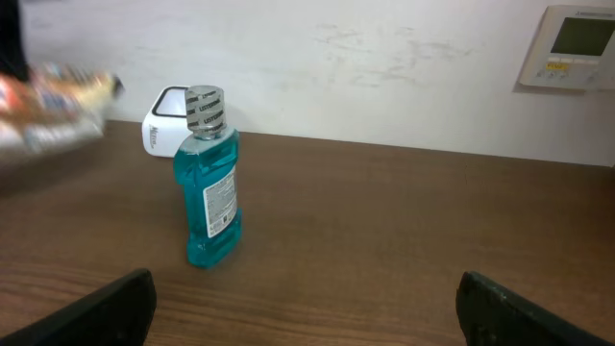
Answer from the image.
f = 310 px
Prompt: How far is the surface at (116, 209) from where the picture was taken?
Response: 394 millimeters

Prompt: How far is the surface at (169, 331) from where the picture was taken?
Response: 258 millimeters

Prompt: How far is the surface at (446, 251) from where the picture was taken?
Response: 365 millimeters

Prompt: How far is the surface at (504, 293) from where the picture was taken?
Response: 75 millimeters

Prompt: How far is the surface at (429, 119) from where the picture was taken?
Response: 594 millimeters

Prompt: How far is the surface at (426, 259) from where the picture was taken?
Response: 351 millimeters

